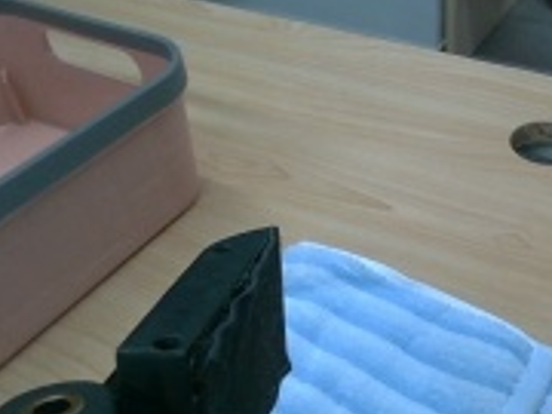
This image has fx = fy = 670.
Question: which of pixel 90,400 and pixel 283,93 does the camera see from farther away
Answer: Pixel 283,93

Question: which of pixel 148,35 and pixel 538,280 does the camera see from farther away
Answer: Pixel 148,35

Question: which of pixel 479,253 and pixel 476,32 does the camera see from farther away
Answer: Pixel 476,32

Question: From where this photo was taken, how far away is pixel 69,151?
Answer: 31.6 cm

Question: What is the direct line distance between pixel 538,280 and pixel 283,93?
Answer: 24.7 cm

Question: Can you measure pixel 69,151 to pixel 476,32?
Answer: 151.4 cm

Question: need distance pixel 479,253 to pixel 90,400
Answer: 29.9 cm

